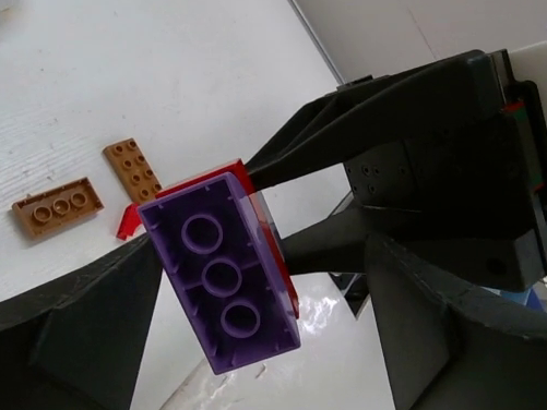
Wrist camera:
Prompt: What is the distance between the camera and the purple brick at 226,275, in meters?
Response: The purple brick at 226,275 sits about 0.141 meters away.

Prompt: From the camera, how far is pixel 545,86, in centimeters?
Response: 13.6 centimeters from the camera.

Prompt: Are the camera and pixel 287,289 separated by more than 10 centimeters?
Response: yes

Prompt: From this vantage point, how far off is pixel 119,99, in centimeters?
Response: About 43.6 centimeters.

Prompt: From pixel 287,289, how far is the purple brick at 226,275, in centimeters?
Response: My estimate is 3.1 centimeters.

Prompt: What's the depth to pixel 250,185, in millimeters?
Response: That's 165 millimeters.

